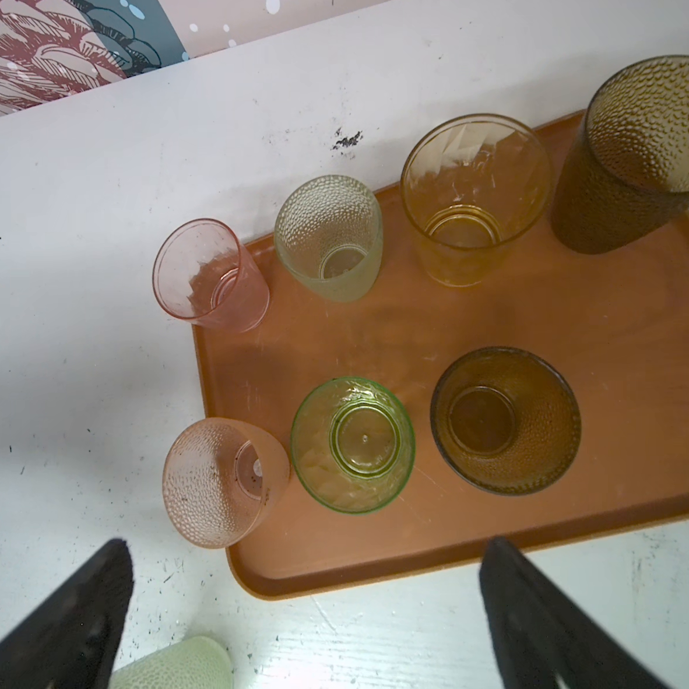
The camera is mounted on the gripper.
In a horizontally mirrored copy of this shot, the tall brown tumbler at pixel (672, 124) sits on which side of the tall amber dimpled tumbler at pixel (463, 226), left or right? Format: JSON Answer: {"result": "left"}
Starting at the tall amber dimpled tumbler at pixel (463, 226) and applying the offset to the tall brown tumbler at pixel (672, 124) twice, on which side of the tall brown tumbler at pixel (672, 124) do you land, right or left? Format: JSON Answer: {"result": "right"}
